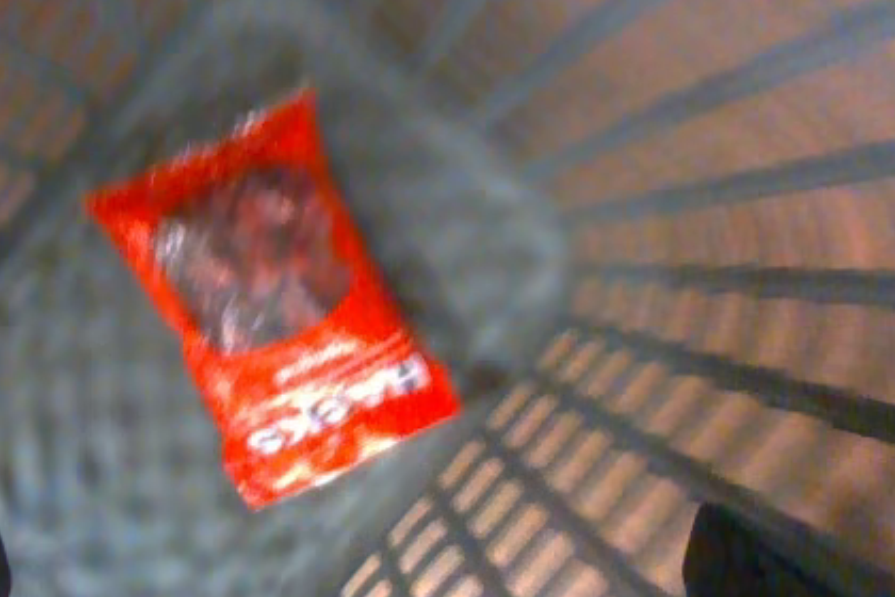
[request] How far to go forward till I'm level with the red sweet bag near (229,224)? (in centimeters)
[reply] approximately 21.8 cm
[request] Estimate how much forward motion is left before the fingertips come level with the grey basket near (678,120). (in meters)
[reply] approximately 0.140 m
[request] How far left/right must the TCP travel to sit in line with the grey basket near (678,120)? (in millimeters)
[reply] right by 99 mm
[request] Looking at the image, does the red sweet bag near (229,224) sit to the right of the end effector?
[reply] no
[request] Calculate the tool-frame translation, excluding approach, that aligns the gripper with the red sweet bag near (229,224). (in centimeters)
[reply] left by 5.4 cm, down by 3.1 cm
